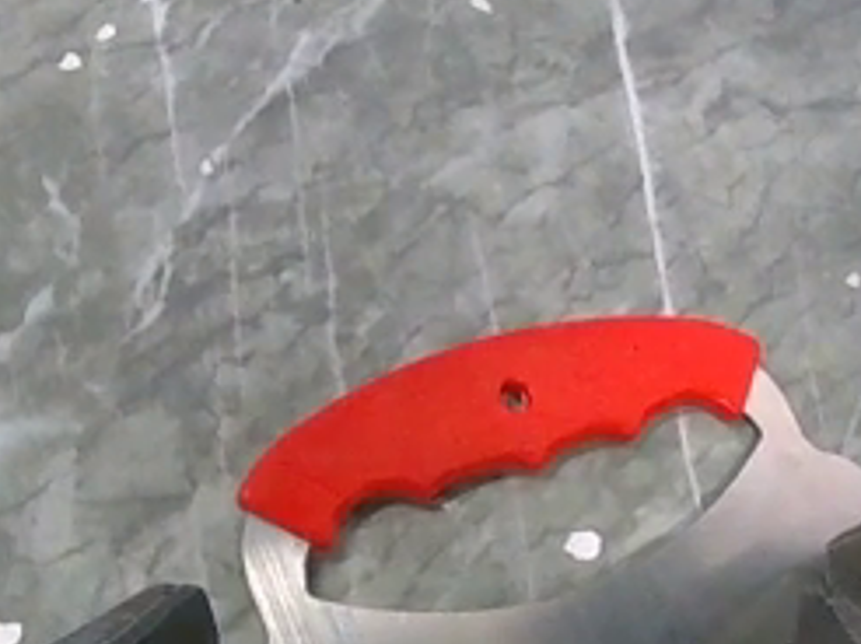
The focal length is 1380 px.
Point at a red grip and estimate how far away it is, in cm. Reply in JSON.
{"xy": [498, 404], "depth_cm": 27.8}
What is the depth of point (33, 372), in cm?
25.8
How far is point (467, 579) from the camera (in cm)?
27.0
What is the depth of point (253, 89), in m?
0.293
